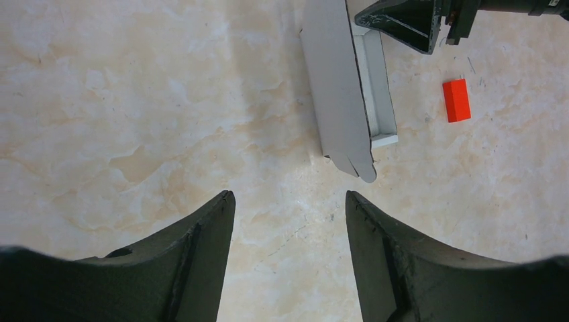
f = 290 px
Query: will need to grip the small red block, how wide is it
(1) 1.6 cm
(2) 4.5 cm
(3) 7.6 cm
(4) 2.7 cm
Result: (4) 2.7 cm
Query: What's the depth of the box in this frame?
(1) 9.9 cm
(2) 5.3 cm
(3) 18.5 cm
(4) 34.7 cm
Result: (3) 18.5 cm
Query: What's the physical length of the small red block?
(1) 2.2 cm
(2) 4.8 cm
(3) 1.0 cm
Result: (2) 4.8 cm
